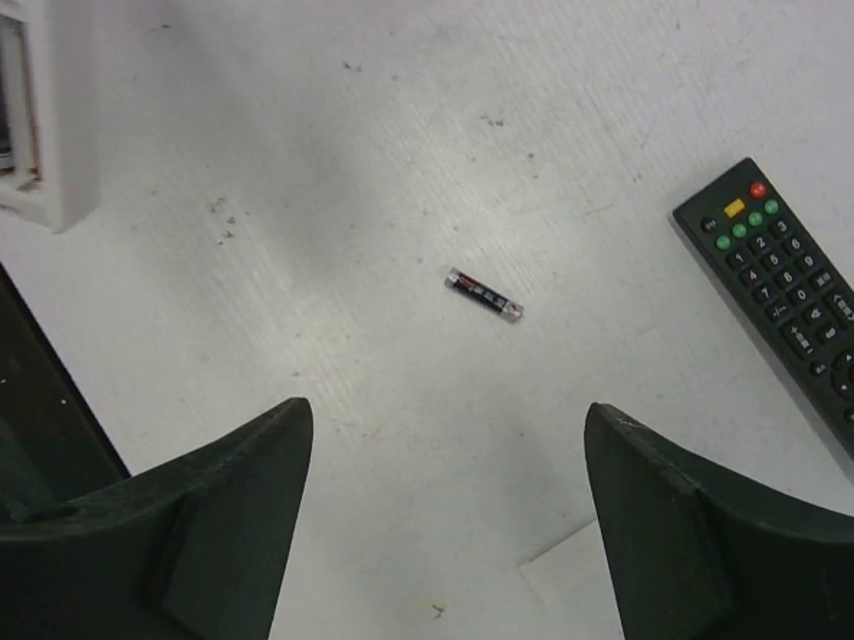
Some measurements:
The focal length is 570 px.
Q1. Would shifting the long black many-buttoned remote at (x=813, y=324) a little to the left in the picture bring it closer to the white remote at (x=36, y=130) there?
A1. yes

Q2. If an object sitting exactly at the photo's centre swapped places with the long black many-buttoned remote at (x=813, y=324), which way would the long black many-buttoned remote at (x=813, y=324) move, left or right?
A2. left

